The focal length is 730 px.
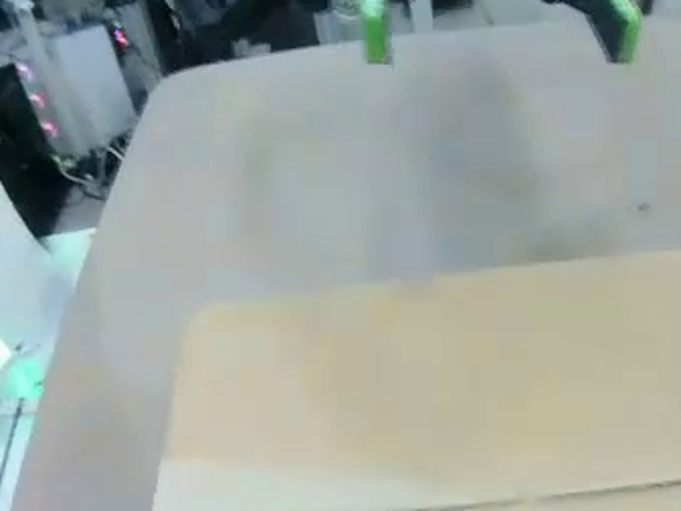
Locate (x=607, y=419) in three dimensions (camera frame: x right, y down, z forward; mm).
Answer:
(98, 59, 251)

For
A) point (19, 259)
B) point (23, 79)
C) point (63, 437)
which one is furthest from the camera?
point (23, 79)

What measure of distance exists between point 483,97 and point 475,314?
1.228 feet

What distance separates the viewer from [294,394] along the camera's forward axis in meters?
0.284

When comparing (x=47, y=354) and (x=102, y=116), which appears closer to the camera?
(x=47, y=354)

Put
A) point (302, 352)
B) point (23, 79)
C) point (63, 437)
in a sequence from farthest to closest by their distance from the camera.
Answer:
point (23, 79)
point (63, 437)
point (302, 352)

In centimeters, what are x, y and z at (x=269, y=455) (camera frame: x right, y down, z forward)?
(-2.7, 7.4, 26.4)

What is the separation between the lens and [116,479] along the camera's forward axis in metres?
0.399

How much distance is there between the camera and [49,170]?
208.3 centimetres

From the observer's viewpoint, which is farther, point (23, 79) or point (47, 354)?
point (23, 79)

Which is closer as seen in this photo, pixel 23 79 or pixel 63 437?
pixel 63 437

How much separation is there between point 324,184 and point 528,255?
17.5cm

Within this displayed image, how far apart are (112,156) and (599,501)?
221.1 cm

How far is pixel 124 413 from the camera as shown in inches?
17.08

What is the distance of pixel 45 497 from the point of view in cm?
39.7

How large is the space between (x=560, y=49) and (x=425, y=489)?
0.556m

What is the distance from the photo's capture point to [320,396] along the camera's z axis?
281mm

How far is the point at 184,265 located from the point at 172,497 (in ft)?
0.939

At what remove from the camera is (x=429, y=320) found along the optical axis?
30.3 cm

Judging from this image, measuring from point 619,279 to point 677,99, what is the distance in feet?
1.208

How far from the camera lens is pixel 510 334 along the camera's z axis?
289mm

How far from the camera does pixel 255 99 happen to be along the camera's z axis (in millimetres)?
688

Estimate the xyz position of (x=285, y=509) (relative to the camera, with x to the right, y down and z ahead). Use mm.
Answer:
(-21, 89, 246)
